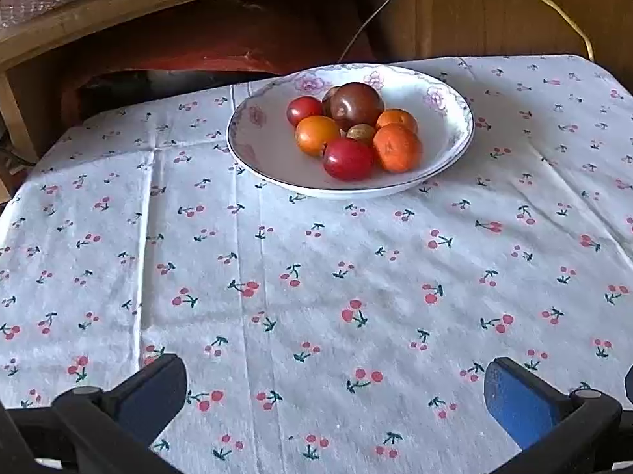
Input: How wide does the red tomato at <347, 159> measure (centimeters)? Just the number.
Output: 3.5
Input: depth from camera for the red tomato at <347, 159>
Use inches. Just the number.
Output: 12.7
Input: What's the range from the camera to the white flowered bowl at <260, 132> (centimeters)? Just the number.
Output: 37.5
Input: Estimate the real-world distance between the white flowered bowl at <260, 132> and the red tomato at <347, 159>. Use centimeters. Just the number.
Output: 9.1
